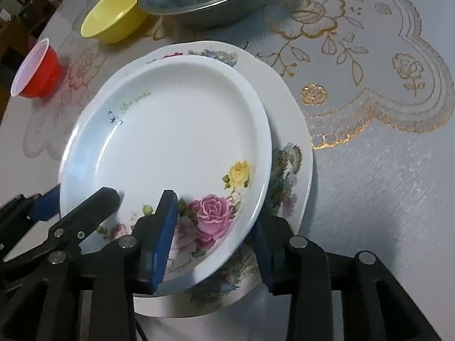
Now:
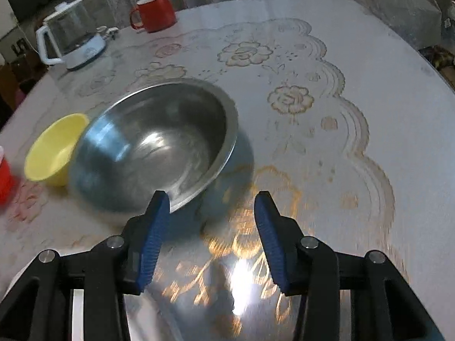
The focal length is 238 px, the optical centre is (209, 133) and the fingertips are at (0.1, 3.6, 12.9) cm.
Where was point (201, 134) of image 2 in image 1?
out of view
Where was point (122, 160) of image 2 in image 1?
out of view
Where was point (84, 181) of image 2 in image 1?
[161, 0]
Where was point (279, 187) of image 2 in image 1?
out of view
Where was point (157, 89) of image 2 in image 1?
out of view
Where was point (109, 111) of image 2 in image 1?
out of view
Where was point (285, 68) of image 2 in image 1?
out of view
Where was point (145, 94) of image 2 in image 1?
out of view
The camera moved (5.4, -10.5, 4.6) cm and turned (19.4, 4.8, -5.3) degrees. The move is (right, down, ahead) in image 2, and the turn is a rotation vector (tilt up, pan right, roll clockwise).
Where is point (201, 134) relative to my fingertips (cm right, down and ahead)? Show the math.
Match in image 1: out of view, so can't triangulate
Estimated depth ~ 24.5 cm
Right of the camera = (x - centre x) * depth / focal length = (201 - 209) * 24.5 / 238 = -0.8 cm
Down from the camera = (y - centre y) * depth / focal length = (134 - 133) * 24.5 / 238 = 0.1 cm
From the fingertips = (right, down, depth) - fingertips = (-0.8, 0.1, 24.5) - (0.1, 3.6, 12.9) = (-0.9, -3.5, 11.6) cm
Would closing now pinch that exact spot? no
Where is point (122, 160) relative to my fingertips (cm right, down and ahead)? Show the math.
Match in image 1: out of view, so can't triangulate
Estimated depth ~ 25.5 cm
Right of the camera ~ -9.9 cm
Down from the camera ~ 3.1 cm
From the fingertips = (right, down, depth) - fingertips = (-9.9, 3.1, 25.5) - (0.1, 3.6, 12.9) = (-10.0, -0.5, 12.6) cm
Would closing now pinch that exact spot? no
